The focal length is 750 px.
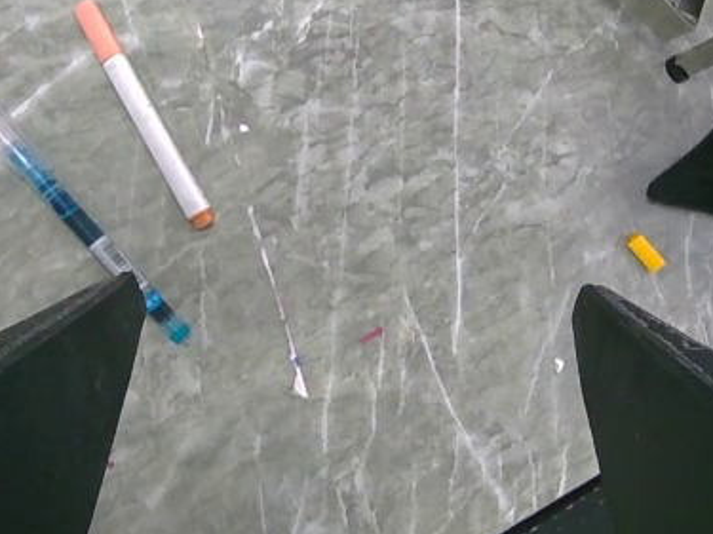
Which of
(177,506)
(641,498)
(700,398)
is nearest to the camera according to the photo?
(700,398)

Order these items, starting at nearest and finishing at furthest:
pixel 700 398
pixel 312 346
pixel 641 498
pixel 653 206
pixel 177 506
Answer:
pixel 700 398 → pixel 641 498 → pixel 177 506 → pixel 312 346 → pixel 653 206

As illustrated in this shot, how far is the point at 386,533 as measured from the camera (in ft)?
1.293

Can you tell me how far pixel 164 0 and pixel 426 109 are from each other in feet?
0.548

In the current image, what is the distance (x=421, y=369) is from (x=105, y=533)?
179mm

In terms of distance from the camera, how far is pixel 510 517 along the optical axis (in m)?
0.434

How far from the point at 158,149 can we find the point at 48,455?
0.876 feet

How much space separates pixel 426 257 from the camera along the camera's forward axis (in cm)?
43.7

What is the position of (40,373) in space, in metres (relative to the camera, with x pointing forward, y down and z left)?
(0.110, 0.015, 0.045)

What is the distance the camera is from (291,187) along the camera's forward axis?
40.1cm

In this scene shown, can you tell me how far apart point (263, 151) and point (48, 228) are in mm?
115

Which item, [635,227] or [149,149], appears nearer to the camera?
[149,149]

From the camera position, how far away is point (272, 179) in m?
0.397

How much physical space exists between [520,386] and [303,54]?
23.6 cm

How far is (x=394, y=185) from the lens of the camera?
0.435m

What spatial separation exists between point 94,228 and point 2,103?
0.070 metres

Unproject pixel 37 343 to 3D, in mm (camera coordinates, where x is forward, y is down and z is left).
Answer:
(109, 11, 45)

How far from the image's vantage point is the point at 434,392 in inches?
16.66

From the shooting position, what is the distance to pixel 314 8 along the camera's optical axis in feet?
1.410

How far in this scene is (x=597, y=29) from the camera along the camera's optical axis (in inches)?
21.85

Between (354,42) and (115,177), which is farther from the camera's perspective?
(354,42)

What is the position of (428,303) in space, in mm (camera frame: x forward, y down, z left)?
(431, 20, -42)
